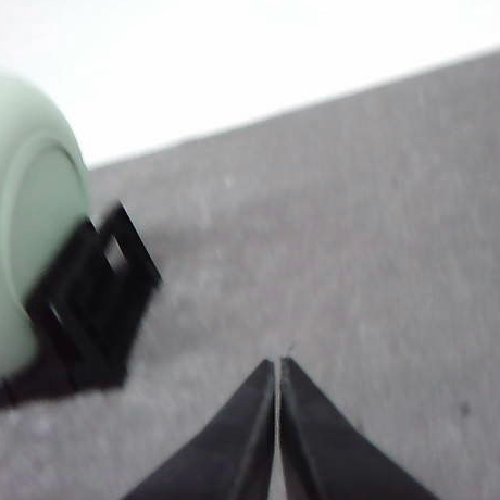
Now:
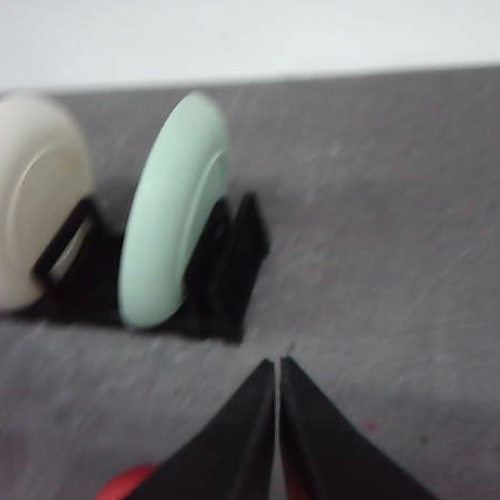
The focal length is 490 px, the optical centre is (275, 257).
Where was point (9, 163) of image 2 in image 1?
out of view
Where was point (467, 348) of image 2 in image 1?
[393, 313]
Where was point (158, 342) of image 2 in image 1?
[15, 414]
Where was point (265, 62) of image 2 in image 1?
[155, 133]
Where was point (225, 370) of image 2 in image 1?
[102, 419]
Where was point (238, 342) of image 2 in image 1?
[120, 385]
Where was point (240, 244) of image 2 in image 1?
[104, 261]
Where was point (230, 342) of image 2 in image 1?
[109, 388]
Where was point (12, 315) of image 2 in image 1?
out of view
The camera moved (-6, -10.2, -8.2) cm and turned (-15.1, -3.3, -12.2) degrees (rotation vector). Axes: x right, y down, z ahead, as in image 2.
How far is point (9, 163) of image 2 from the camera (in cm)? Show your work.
Match in image 1: out of view, so can't triangulate
Estimated depth ≈ 37.8 cm
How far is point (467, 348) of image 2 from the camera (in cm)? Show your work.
Match in image 1: (393, 313)
Lens distortion: small
Without the rotation = (393, 313) rotated by (15.1, 3.3, 12.2) degrees = (422, 211)
Parallax in y = 211 - 348 = -137 px
Pixels from centre = 211 - 257 = -46 px
Depth = (focal length × move down - pixels from centre × move ahead) / parallax = (490 × (-10.2) - (-46) × (-8.2)) / (-137) = (-4998 - 377.2) / (-137) = -5375.2 / (-137) = 39.2 cm
